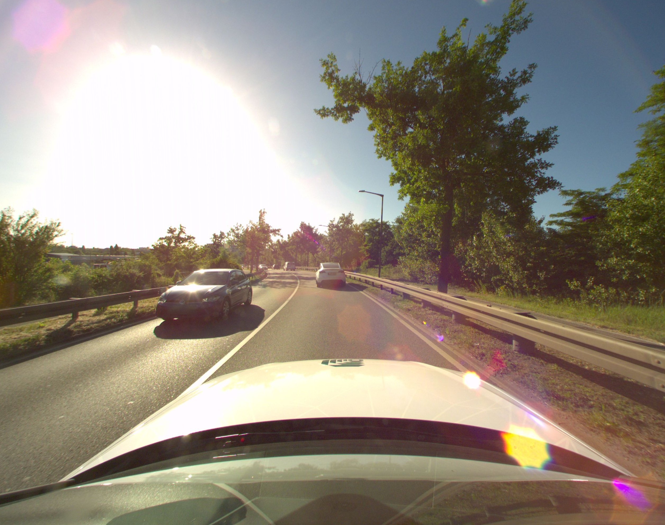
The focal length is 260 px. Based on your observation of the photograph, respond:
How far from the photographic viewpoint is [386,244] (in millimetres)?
55121

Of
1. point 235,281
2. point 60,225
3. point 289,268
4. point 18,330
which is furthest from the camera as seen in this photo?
point 289,268

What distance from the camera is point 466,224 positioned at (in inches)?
693

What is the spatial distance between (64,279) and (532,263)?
20.9 meters

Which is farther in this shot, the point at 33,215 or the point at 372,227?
the point at 372,227

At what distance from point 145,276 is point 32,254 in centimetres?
712

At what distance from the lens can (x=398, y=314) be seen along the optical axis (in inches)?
284

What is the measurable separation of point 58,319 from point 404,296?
33.1 feet

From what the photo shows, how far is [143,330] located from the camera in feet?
20.1

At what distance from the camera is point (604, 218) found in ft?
30.6

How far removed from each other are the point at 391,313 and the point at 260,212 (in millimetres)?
36342

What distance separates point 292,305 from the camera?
9.43 m

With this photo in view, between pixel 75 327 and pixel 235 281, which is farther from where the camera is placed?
pixel 235 281

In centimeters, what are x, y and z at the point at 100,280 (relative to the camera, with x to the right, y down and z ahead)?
(-1083, 81, 1229)

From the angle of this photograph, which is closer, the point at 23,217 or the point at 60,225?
the point at 23,217

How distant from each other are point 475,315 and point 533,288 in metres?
10.2

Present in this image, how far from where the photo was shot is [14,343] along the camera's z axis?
4.73 m

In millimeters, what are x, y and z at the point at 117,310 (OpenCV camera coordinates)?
(-6321, 1391, 7729)

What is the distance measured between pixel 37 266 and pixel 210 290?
6436 mm

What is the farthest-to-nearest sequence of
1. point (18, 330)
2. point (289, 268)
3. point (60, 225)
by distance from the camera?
point (289, 268), point (60, 225), point (18, 330)

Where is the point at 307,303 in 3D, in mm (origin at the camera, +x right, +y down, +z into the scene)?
(-935, 1546, 9780)

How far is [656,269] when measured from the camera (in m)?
8.00

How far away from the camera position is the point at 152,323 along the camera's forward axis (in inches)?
272
